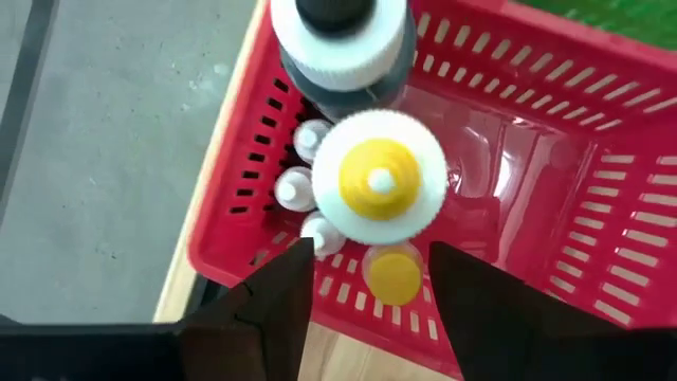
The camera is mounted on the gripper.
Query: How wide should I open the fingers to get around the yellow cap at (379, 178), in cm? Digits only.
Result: 1.5
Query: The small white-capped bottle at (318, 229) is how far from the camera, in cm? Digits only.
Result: 12.9
